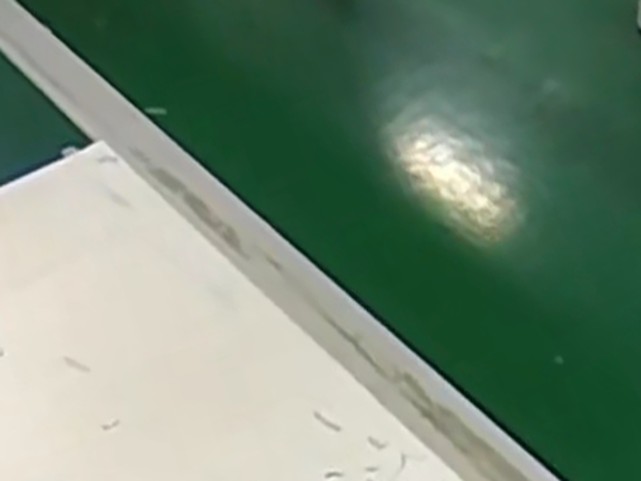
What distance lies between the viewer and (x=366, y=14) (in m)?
1.517

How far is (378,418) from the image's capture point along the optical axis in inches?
22.11

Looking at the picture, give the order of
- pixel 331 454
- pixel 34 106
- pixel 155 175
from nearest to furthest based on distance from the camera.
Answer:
pixel 331 454, pixel 155 175, pixel 34 106

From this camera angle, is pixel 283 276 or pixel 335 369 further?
pixel 283 276

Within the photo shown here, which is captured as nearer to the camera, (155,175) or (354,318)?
(354,318)

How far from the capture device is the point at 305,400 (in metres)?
0.573

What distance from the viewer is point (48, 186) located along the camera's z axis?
740 mm

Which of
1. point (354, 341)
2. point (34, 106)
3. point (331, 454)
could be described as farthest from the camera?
point (34, 106)

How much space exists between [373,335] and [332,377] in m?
0.039

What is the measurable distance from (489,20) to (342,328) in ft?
2.022

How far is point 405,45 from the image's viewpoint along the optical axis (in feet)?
4.742

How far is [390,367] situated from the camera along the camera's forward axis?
1.971ft

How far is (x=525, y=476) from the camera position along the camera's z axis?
0.524m

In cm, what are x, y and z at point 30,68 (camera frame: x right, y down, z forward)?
(-27.1, -16.1, 104.7)

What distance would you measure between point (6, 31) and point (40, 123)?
104 mm

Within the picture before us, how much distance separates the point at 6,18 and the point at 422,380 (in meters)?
0.600

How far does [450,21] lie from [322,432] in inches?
30.47

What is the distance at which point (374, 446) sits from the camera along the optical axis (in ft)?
1.786

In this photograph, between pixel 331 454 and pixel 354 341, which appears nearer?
pixel 331 454

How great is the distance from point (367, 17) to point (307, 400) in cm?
102.8

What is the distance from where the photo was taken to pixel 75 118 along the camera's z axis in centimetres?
108.5

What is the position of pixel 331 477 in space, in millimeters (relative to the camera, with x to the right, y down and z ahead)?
(5, 112, 534)

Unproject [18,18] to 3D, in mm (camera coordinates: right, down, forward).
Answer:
(-275, -202, 1020)
